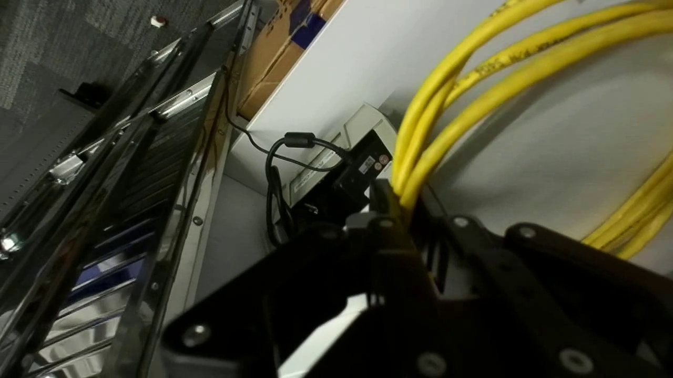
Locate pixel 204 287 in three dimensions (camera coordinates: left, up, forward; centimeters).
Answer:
(13.8, -10.1, 40.0)

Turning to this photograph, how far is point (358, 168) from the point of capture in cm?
48.4

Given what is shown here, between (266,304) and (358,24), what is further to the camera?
(358,24)

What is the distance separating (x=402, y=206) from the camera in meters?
0.150

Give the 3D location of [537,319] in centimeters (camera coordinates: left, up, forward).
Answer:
(-3.9, -2.6, 7.6)

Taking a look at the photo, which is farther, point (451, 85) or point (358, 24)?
point (358, 24)

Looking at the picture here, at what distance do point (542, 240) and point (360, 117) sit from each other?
41.1cm

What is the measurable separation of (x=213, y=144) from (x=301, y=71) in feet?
0.553

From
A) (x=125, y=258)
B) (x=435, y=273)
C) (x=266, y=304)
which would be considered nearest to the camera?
(x=266, y=304)

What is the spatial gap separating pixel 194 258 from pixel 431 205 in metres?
0.300

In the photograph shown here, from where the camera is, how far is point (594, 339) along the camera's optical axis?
0.236 ft

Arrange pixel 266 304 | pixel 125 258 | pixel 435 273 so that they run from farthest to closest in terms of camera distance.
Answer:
pixel 125 258 → pixel 435 273 → pixel 266 304

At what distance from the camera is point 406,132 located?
0.147m

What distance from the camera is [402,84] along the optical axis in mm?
516

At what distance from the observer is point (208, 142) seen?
0.553 m

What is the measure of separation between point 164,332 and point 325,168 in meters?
0.443

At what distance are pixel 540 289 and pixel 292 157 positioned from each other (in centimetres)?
47.6

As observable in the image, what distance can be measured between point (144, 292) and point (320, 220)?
0.829 feet

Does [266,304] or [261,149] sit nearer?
[266,304]

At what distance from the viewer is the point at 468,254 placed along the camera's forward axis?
0.105m

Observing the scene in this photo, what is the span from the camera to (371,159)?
48.0 centimetres

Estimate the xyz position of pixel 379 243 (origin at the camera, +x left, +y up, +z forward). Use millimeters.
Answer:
(-12, -16, 116)

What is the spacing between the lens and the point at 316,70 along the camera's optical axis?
19.58 inches
